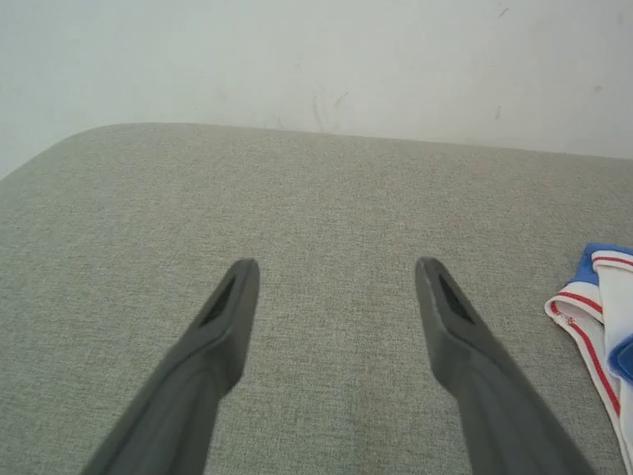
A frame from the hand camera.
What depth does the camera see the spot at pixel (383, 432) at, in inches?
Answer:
7.7 inches
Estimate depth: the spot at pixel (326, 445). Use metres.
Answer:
0.193 metres
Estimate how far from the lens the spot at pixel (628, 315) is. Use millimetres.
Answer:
206 millimetres
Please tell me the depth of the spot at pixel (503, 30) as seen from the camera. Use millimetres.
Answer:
486 millimetres
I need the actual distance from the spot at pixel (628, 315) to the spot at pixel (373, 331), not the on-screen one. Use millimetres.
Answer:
139 millimetres
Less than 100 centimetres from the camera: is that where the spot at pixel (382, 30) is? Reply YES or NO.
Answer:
YES
